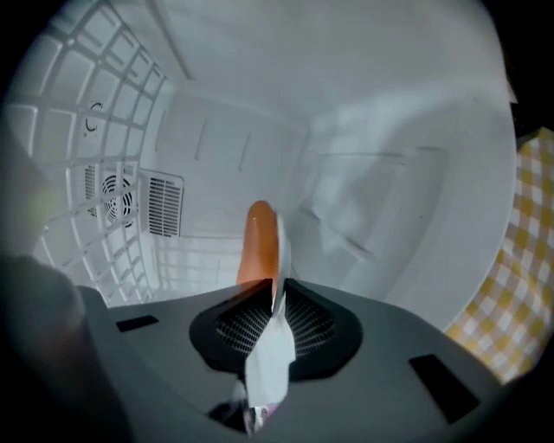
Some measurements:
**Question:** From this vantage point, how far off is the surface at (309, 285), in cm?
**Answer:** about 8.9 centimeters

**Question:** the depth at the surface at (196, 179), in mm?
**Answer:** about 144 millimeters

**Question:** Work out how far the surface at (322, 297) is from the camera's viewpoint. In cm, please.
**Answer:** about 7.1 centimeters

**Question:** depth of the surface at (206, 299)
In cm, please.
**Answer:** about 6.4 centimeters

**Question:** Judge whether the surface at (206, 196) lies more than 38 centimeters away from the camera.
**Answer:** no

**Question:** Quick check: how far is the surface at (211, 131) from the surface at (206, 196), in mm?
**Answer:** about 81 millimeters

